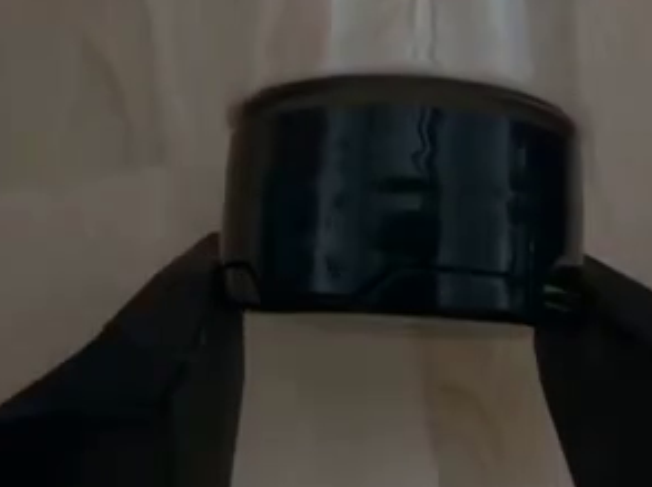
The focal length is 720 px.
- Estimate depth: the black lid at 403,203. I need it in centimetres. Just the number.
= 7.6
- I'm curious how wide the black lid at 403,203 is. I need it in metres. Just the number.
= 0.025
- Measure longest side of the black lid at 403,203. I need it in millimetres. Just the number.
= 41
